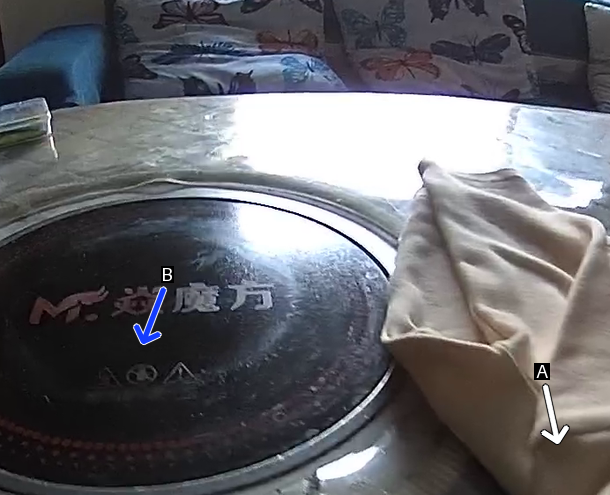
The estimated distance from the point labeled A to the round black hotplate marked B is 0.170m.
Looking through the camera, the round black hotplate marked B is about 0.269m away.
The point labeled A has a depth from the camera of 0.185m.
